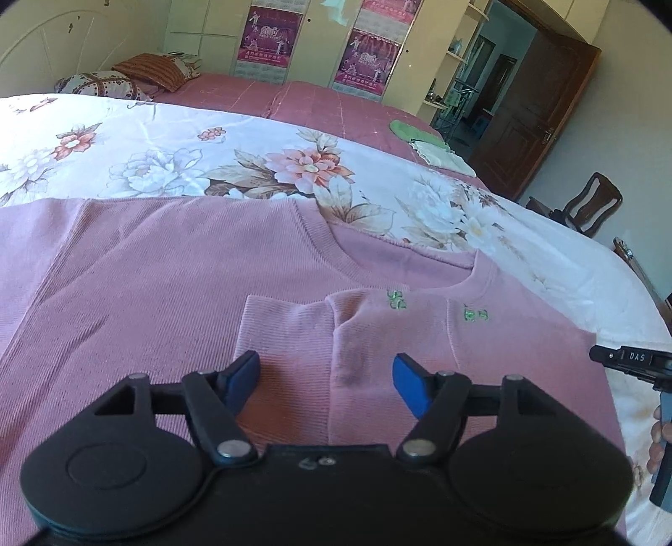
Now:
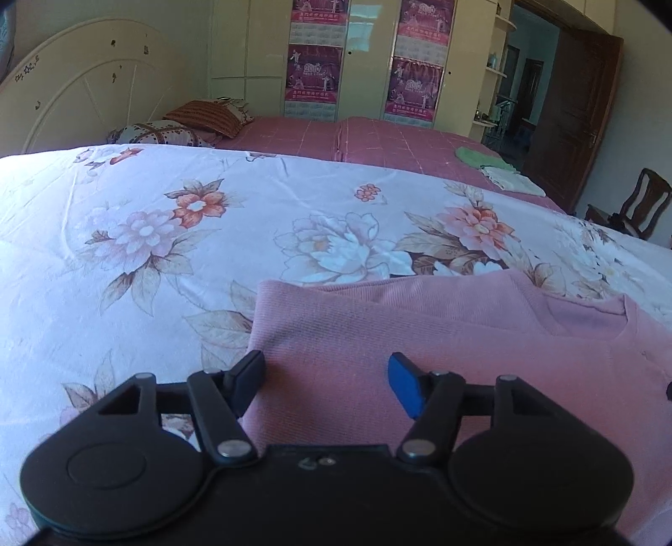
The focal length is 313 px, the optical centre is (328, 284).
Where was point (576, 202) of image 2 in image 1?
[521, 193]
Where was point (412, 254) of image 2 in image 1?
[213, 181]
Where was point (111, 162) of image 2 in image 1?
[31, 109]
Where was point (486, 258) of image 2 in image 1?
[295, 190]
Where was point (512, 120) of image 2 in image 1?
[473, 109]
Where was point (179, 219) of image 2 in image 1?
[55, 153]
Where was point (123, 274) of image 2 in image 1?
[6, 193]
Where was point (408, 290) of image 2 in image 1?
[181, 204]
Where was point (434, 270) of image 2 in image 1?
[226, 194]
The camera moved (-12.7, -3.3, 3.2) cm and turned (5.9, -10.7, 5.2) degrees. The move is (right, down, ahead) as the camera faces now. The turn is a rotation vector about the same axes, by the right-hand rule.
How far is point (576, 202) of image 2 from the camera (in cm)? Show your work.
Same point in image 1: (521, 193)
Lens distortion: too large to triangulate
Depth by eye ≈ 213.7 cm
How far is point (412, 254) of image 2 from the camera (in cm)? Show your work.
Same point in image 1: (213, 181)
Lens distortion: too large to triangulate
Depth by eye ≈ 24.5 cm
